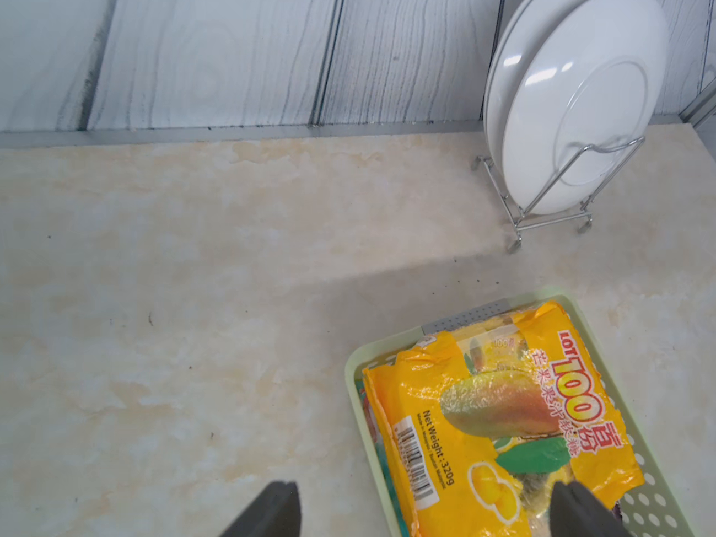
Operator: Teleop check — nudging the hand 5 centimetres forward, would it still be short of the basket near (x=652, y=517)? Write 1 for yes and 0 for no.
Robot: 1
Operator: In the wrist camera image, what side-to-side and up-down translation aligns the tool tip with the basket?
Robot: Right 18.2 centimetres / down 19.0 centimetres.
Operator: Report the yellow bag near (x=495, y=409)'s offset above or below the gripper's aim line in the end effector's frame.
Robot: Down 8.7 centimetres.
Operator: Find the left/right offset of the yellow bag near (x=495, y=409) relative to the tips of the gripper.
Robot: Right 5.2 centimetres.
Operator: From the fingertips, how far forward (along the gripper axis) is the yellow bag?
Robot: About 11.4 centimetres.
